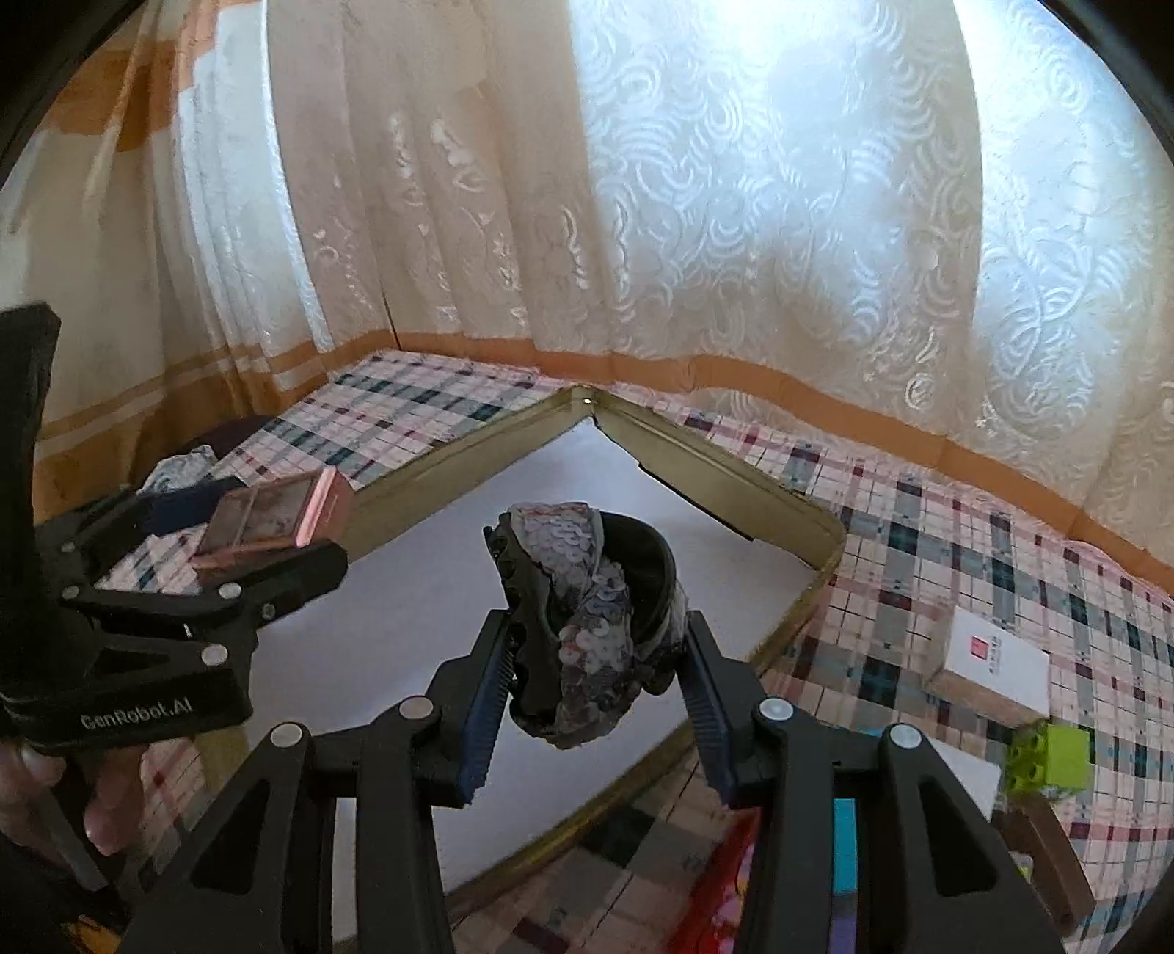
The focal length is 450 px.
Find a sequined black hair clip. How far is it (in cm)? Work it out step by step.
Pixel: (588, 617)
Edges: (509, 631), (686, 604)
Apparent size = sqrt((686 - 509)^2 + (631 - 604)^2) = 179 px
Physical size: about 4.1 cm
Depth = focal length * physical size / apparent size = 450 * 4.1 / 179 = 10.3 cm
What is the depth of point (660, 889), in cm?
12.2
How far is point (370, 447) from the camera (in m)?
0.354
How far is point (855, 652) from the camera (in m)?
0.189
